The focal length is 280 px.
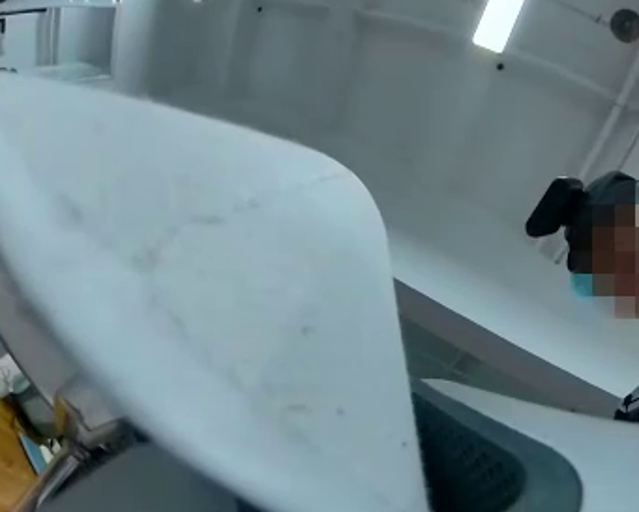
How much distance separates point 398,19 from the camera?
2.001 m

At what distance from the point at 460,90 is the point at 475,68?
230 mm

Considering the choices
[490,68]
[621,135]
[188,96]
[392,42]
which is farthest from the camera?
[188,96]

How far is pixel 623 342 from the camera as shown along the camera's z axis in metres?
1.078

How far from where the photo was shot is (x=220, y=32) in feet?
10.350

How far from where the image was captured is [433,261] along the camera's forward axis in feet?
5.609

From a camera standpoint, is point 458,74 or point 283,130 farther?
point 283,130

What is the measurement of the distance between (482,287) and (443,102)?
1662 millimetres

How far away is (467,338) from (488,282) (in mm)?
455

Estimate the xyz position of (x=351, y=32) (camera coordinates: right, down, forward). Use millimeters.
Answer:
(180, -2192, 2349)

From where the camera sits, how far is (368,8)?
213.6 cm

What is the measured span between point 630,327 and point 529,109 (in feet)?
6.047

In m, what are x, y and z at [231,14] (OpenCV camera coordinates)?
(-1.296, -2.917, 2.947)

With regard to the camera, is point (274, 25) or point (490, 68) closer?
point (490, 68)

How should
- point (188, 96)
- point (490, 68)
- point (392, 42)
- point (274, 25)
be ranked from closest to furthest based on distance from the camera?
point (490, 68)
point (392, 42)
point (274, 25)
point (188, 96)

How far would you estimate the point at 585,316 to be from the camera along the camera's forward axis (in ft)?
4.205

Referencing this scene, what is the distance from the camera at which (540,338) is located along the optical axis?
3.949ft

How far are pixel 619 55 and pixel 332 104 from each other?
2.648 metres

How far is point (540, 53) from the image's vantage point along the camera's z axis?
136.0 cm

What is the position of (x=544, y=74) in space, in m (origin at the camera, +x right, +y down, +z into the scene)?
(1.590, -1.401, 1.416)

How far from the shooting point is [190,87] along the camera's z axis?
12.524 feet

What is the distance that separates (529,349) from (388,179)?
6.053ft

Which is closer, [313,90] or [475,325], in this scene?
[475,325]
